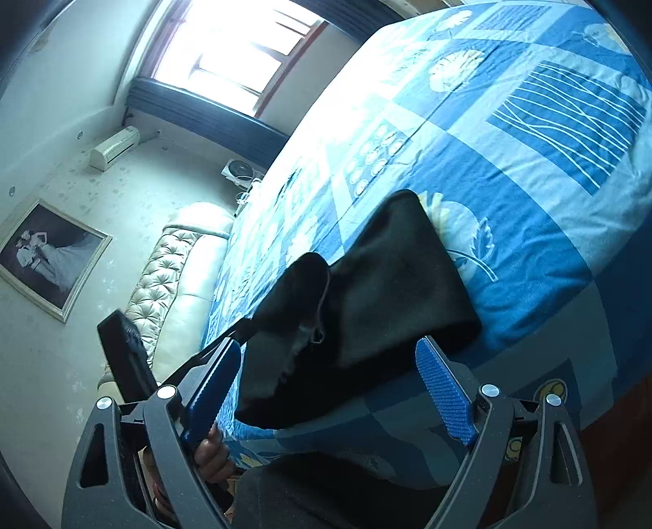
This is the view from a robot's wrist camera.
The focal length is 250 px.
> Say which is nearer to the lens: point (399, 408) or point (311, 476).
point (399, 408)
> Say which is nearer to the lens: point (349, 83) or point (344, 279).
point (344, 279)
> Say which is nearer to the lens: point (209, 181) or point (337, 254).
point (337, 254)
> How far is point (265, 425) from me, looking through this camera? I need it in millimetres.
approx. 308 mm
